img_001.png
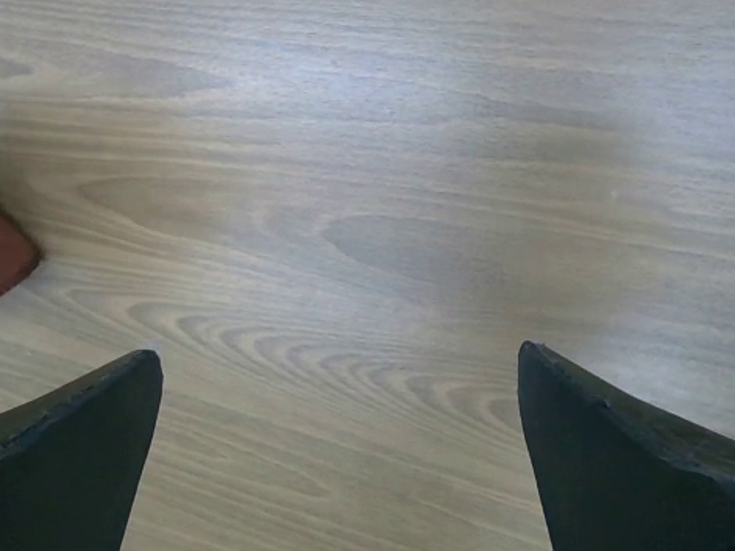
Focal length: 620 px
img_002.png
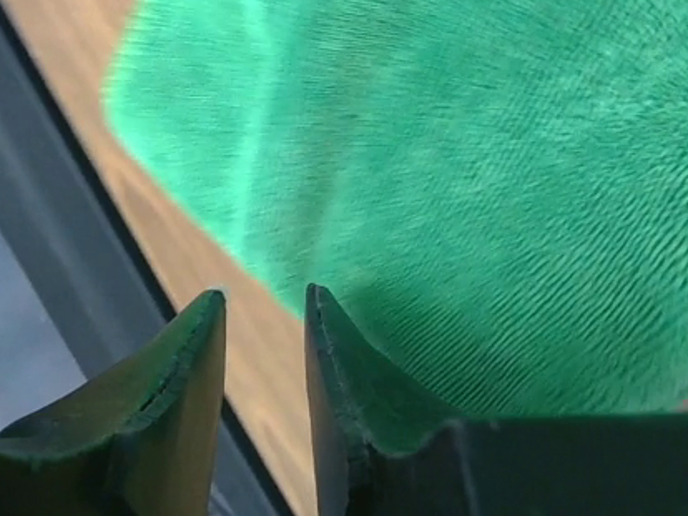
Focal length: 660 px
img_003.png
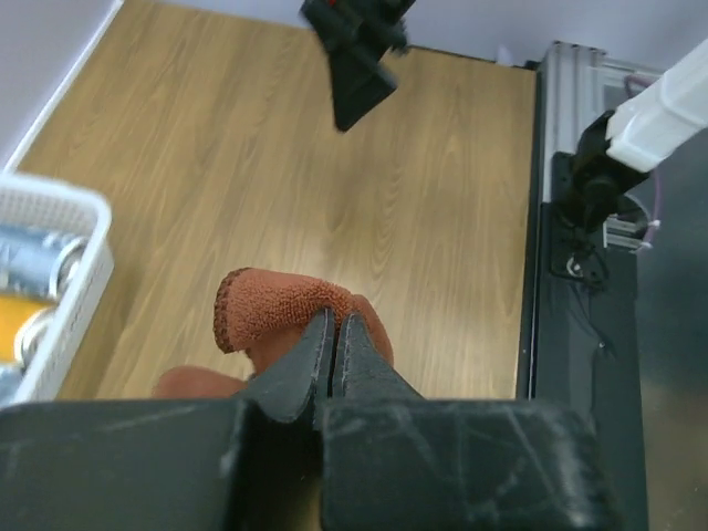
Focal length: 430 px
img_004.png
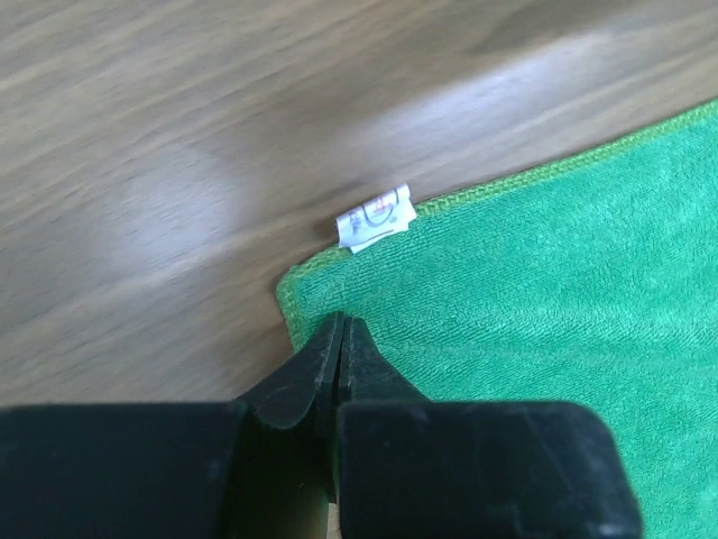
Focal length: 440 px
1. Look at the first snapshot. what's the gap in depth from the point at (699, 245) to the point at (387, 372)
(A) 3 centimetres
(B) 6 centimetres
B
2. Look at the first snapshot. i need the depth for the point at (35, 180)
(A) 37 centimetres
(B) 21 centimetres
A
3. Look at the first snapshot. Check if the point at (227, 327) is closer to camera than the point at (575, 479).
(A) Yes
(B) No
B
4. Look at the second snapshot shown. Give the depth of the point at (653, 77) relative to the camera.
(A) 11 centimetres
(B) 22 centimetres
A
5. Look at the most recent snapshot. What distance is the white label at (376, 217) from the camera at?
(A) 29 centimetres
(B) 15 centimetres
B
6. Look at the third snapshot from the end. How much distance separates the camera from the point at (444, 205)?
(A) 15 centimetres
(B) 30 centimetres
A
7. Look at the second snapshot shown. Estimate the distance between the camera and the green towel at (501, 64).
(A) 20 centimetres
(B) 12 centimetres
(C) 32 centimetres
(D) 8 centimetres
B
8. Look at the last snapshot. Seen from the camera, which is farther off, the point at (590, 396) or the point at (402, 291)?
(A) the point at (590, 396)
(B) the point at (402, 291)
A
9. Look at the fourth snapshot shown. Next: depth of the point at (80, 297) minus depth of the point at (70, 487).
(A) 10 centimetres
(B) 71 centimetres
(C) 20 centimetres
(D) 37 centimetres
A
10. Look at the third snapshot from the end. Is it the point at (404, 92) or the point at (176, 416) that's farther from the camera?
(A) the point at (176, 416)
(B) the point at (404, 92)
B
